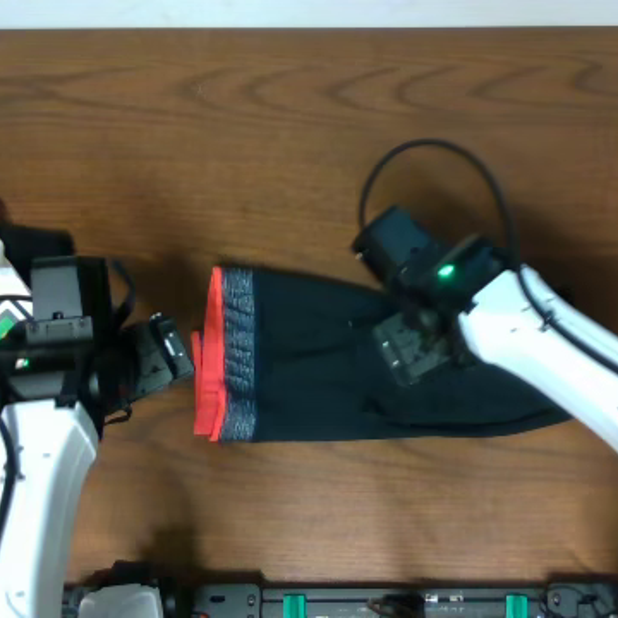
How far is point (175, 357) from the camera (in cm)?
75.3
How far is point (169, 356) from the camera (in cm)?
75.2
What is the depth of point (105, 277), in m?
0.649
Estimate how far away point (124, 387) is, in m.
0.679
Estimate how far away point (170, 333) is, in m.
0.753
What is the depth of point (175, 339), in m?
0.753
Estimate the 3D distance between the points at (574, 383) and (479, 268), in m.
0.120
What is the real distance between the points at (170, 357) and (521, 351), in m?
0.361
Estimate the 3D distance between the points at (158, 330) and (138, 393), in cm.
6.6
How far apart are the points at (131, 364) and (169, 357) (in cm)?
5.5
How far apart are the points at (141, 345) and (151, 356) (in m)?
0.014
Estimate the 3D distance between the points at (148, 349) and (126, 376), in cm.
5.7
